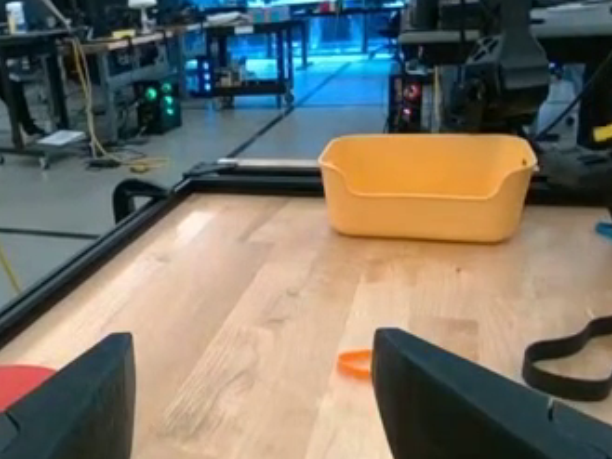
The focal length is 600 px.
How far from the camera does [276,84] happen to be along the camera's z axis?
496.6 centimetres

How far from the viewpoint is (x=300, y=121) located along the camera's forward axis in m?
4.407

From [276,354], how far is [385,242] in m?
0.230

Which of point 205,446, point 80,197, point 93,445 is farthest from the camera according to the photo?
point 80,197

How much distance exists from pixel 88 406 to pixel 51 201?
149.34 inches

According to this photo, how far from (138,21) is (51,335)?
450.3 centimetres

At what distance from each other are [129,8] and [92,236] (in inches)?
87.79

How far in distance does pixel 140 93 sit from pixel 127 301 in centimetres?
448.7

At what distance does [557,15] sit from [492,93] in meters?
1.033

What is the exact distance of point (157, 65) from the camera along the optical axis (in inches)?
185.66

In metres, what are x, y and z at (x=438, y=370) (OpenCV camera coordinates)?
(0.018, 0.020, 0.090)

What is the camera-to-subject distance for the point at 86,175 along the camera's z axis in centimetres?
405.6

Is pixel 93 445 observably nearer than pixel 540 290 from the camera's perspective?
Yes

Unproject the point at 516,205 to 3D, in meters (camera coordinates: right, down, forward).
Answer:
(0.191, -0.022, 0.606)

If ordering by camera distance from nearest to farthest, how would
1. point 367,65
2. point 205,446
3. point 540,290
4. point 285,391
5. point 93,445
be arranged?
1. point 93,445
2. point 205,446
3. point 285,391
4. point 540,290
5. point 367,65

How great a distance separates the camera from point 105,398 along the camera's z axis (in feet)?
0.256

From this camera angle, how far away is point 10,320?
1.472ft

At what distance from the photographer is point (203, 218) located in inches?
27.98

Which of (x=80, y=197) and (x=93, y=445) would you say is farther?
(x=80, y=197)

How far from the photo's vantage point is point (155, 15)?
4680 millimetres

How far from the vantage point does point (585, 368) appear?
1.390ft

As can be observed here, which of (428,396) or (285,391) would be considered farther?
(285,391)

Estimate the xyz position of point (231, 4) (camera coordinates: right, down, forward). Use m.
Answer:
(-0.619, -1.843, 4.942)
